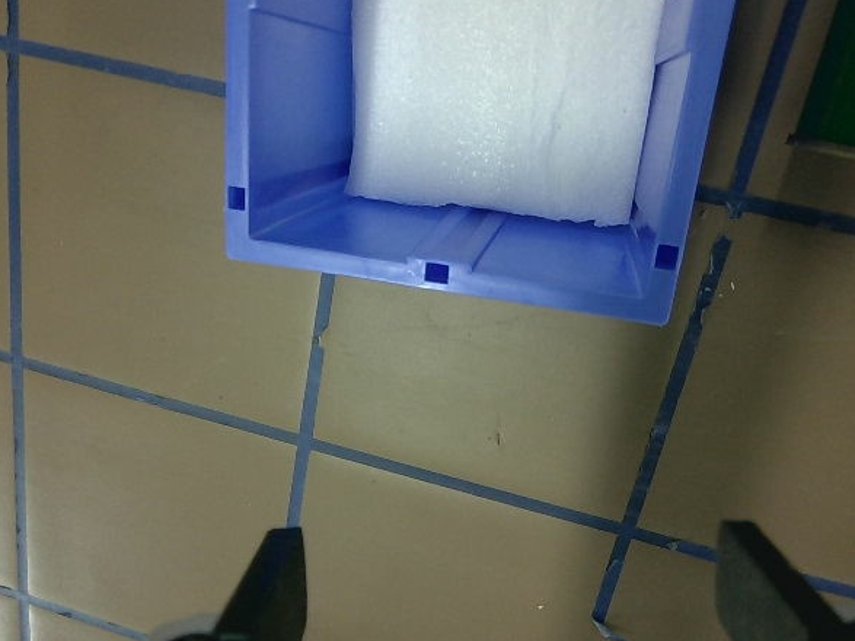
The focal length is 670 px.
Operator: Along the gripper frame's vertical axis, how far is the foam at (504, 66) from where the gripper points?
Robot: 162 millimetres up.
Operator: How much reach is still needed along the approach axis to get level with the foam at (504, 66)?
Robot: 227 millimetres.
